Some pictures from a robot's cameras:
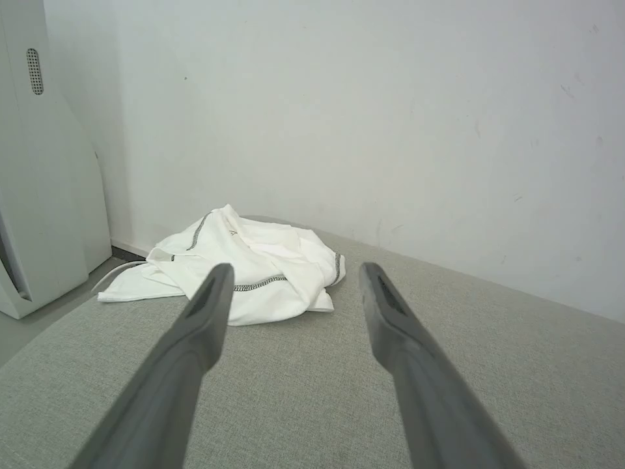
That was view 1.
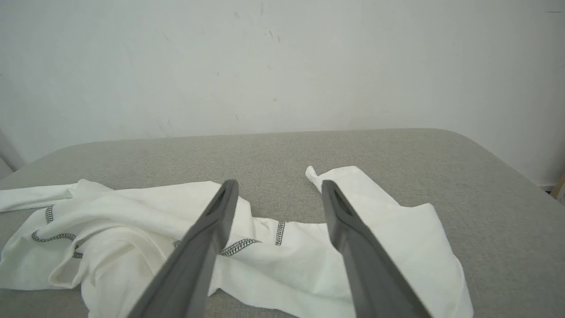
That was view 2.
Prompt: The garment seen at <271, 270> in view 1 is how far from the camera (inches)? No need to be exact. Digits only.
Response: 15

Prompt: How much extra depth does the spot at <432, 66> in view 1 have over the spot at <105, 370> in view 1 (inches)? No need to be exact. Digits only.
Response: 12

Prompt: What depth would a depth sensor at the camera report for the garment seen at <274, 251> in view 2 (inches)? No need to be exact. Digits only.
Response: 8

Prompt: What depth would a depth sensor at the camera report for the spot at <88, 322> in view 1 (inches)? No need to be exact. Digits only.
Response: 13

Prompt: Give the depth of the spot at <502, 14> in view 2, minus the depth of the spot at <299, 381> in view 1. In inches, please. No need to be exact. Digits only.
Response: 7

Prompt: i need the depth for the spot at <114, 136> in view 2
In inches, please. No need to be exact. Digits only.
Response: 31

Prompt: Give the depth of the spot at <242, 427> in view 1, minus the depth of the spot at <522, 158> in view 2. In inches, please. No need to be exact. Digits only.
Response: -16

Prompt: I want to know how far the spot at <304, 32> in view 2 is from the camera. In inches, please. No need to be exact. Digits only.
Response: 21

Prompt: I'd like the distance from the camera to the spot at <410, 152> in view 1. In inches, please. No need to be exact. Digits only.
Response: 26

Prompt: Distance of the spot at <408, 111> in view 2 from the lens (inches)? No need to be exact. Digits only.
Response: 25

